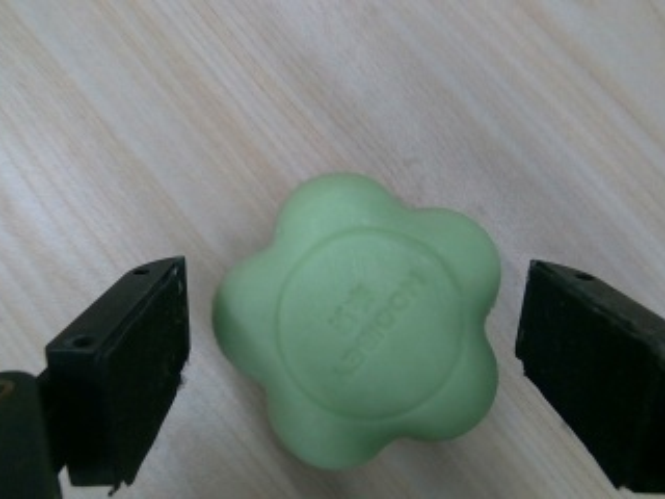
Edge to edge, the green flower-shaped soap bar spans 5.7 cm.
From the lens, the green flower-shaped soap bar is about 9.1 cm away.
